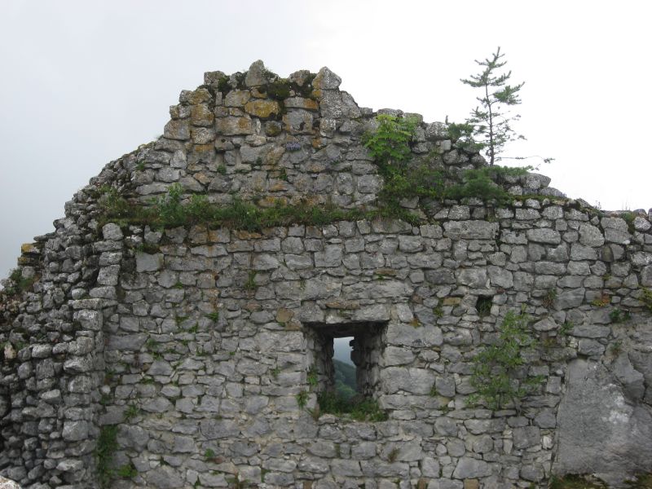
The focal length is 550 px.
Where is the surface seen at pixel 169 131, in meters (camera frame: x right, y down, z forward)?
(-2.03, -1.47, 7.22)

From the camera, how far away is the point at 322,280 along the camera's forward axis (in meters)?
6.81

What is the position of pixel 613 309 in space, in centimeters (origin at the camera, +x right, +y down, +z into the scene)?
(358, 81, 692)

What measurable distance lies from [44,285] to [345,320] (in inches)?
149

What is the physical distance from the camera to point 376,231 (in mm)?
6898

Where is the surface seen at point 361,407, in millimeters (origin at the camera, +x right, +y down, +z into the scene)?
(435, 2004, 6805)

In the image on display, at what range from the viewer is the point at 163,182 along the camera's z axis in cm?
717

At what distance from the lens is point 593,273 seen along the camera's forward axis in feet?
22.9

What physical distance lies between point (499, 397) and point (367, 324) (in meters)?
1.79

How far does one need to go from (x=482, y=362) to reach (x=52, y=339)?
201 inches

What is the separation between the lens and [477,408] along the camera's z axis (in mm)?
6641

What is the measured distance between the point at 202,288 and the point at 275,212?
1304 millimetres

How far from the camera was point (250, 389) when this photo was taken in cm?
665

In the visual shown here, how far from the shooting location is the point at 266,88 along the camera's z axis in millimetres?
7324

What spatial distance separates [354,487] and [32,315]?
14.6 feet

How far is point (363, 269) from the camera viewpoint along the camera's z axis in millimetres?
6828

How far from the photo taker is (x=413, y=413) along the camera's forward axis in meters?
6.60

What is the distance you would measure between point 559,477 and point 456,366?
181 centimetres
